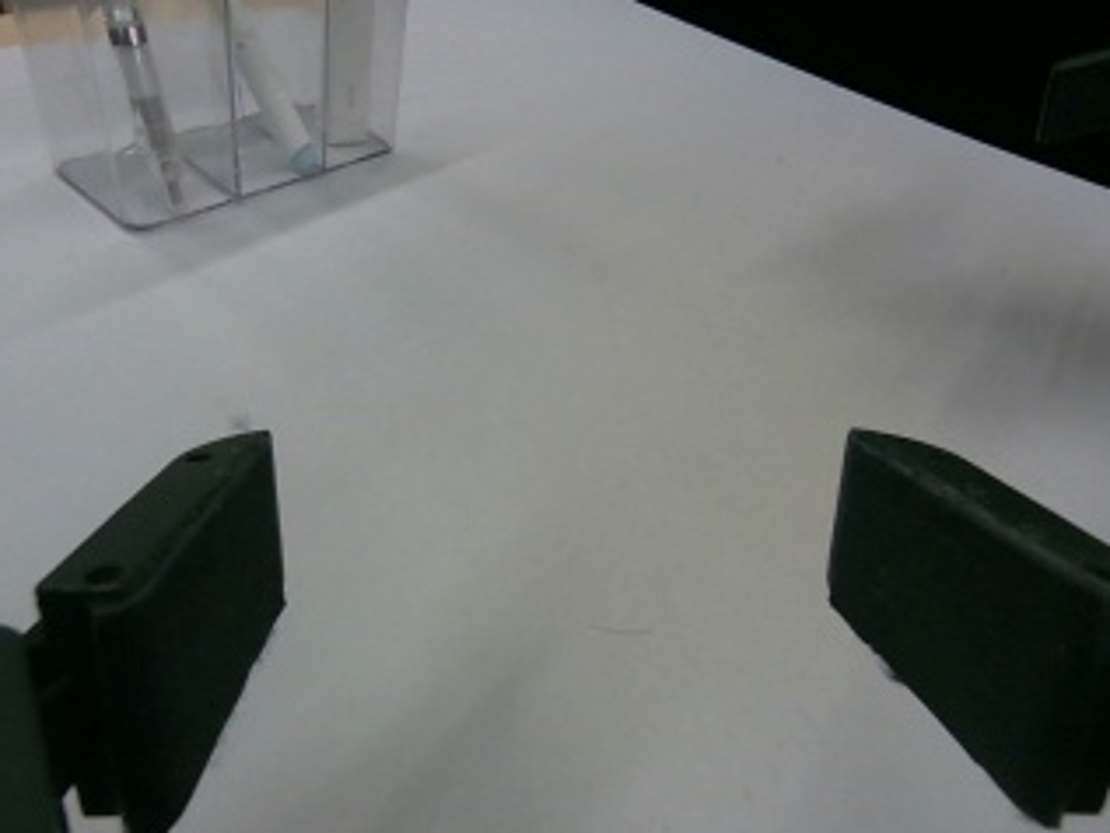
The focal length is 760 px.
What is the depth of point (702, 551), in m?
0.204
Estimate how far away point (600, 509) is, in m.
0.209
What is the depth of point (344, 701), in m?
0.159
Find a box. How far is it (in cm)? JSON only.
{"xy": [215, 106], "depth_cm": 25.7}
